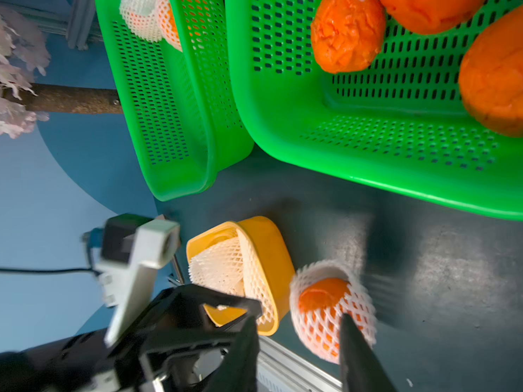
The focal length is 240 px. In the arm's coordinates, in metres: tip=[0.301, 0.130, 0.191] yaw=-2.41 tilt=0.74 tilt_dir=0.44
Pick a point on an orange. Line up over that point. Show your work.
Orange: at (350, 22)
Spot straight below the gripper: (420, 213)
Offset right in the picture ~ -0.050 m
Offset up in the picture ~ 0.145 m
Picture right, in the arm's axes = (cos(yaw), sin(yaw)) = (cos(-2.41), sin(-2.41)) = (-0.744, -0.668)
Picture up, in the arm's axes = (-sin(yaw), cos(yaw)) = (0.668, -0.744)
Move = offset right * picture right + offset up * picture up = -0.050 * (-0.744, -0.668) + 0.145 * (0.668, -0.744) = (0.134, -0.074) m
Goal = tip + move = (0.301, 0.130) + (0.134, -0.074) = (0.435, 0.056) m
Length of the move = sqrt(0.134**2 + (-0.074)**2) = 0.153 m
Lined up already (within 0.02 m)? 0.153 >= 0.02, so no
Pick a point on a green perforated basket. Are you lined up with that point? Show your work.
Green perforated basket: at (378, 126)
Spot straight below the gripper: (420, 213)
Offset right in the picture ~ -0.030 m
Offset up in the picture ~ 0.075 m
Picture right, in the arm's axes = (cos(yaw), sin(yaw)) = (cos(-2.41), sin(-2.41)) = (-0.744, -0.668)
Picture up, in the arm's axes = (-sin(yaw), cos(yaw)) = (0.668, -0.744)
Move = offset right * picture right + offset up * picture up = -0.030 * (-0.744, -0.668) + 0.075 * (0.668, -0.744) = (0.072, -0.036) m
Goal = tip + move = (0.301, 0.130) + (0.072, -0.036) = (0.373, 0.094) m
Length of the move = sqrt(0.072**2 + (-0.036)**2) = 0.080 m
Lined up (within 0.02 m)? 0.080 >= 0.02, so no
